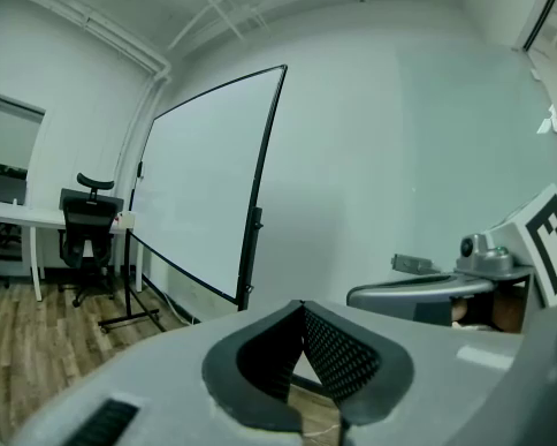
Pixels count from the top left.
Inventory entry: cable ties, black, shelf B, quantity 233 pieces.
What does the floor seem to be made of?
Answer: It seems to be made of wood or wood-look planks.
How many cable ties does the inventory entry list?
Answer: The entry lists 233 pieces.
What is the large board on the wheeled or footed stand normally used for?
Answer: It is normally used for writing and drawing with erasable markers.
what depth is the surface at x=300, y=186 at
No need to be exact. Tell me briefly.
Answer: 41 in, roughly.
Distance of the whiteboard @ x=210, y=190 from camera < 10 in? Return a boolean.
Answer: false
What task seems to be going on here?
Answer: Unclear; possibly handling or testing grippers
